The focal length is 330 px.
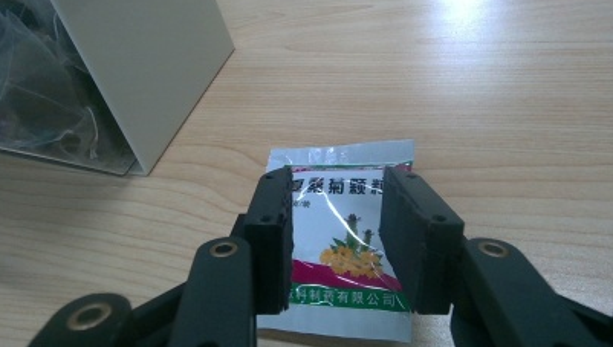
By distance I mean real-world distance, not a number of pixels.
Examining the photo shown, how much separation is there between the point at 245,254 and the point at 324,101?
5.60 inches

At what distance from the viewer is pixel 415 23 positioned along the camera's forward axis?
22.6cm

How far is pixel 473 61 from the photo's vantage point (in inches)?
7.47

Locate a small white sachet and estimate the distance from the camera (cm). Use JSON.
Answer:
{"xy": [346, 222], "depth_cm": 13.3}

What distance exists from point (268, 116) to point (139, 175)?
3.16 inches

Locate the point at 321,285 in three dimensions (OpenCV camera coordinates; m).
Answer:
(0.006, 0.040, 0.120)

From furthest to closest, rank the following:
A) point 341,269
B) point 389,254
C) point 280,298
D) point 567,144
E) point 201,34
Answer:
1. point 201,34
2. point 567,144
3. point 341,269
4. point 389,254
5. point 280,298

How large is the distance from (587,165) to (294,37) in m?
0.197

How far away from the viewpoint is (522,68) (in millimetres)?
178

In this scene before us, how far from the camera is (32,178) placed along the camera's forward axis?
21.1 cm

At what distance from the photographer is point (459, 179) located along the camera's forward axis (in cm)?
14.6

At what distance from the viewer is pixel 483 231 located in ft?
0.426

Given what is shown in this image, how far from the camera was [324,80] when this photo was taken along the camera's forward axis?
0.208 metres

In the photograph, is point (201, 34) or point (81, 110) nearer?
point (81, 110)

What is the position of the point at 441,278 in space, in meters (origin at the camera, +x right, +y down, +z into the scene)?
(0.030, 0.023, 0.072)

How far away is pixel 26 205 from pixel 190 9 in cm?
15.3

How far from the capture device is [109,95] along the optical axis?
160mm

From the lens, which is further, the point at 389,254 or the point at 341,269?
the point at 341,269
